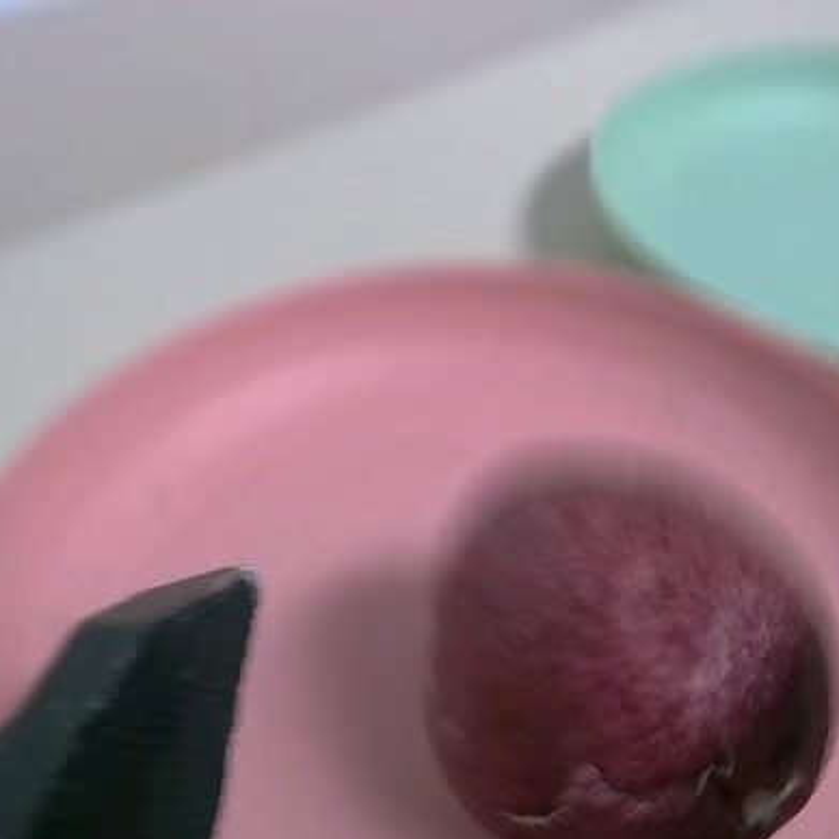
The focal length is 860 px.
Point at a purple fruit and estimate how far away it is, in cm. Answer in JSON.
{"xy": [632, 667], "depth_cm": 9.6}
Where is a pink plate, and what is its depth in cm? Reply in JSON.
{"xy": [139, 565], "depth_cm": 17.8}
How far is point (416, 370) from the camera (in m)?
0.22
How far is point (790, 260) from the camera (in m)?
0.26
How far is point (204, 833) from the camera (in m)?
0.08
